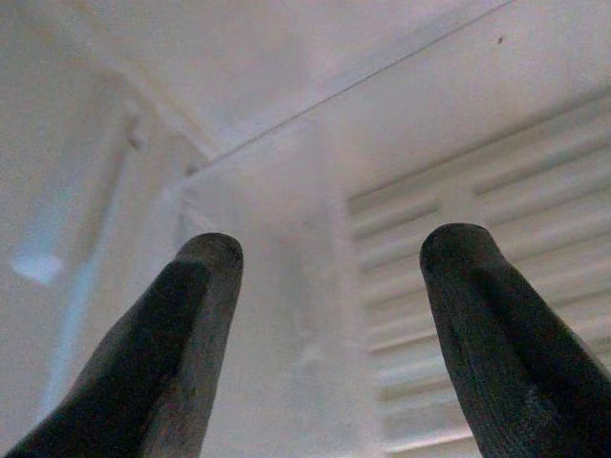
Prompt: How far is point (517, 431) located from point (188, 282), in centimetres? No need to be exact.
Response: around 6 centimetres

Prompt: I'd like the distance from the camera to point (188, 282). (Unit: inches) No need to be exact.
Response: around 3 inches

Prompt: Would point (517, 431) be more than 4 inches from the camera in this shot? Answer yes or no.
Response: no

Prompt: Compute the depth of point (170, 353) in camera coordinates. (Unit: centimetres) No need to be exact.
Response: around 6 centimetres

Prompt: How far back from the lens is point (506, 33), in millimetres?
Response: around 252 millimetres

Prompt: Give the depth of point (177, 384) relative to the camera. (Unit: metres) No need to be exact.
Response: around 0.06 metres

